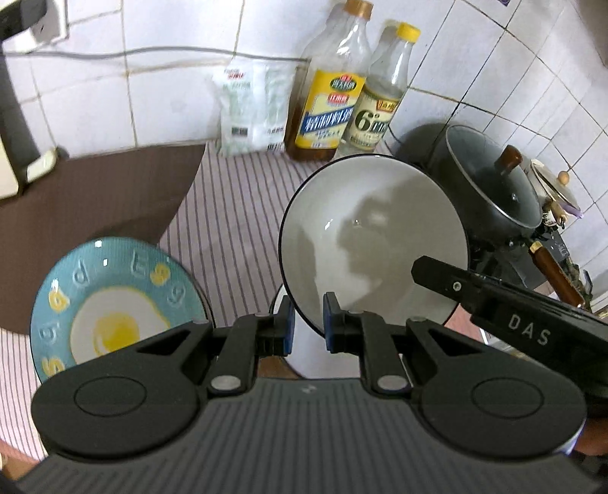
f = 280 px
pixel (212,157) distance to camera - 15.9 inches.
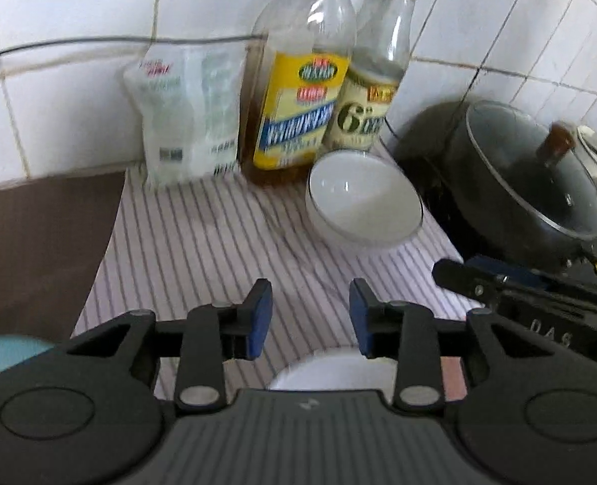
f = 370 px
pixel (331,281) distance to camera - 14.3 inches.
